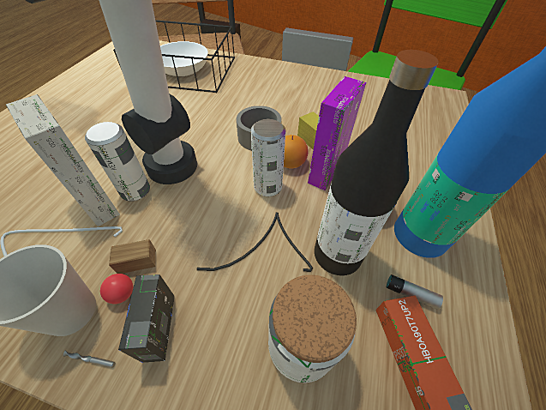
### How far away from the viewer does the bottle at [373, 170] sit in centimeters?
27.0 cm.

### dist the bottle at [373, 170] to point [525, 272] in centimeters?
132.0 cm.

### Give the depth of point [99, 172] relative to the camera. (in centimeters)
54.9 cm.

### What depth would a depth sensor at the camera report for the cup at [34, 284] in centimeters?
36.1 cm.

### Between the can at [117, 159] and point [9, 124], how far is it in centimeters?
42.3 cm.

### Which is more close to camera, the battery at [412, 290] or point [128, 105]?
The battery at [412, 290].

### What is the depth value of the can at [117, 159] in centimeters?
43.1 cm.

